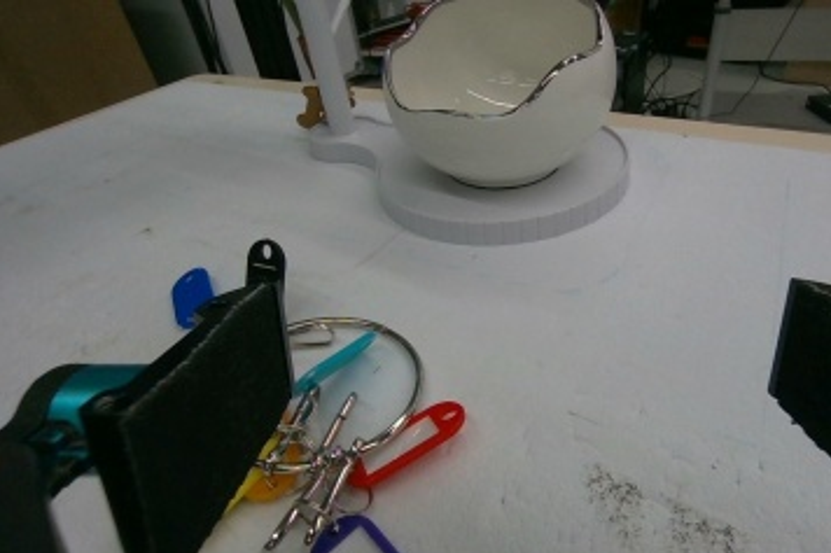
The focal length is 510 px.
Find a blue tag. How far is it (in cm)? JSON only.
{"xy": [192, 292], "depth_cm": 26.4}
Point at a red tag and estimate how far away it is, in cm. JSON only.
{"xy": [414, 451], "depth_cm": 17.5}
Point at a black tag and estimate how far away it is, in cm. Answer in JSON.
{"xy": [264, 260], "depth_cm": 23.7}
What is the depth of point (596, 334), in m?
0.224
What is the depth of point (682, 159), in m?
0.343
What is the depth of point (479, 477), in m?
0.176
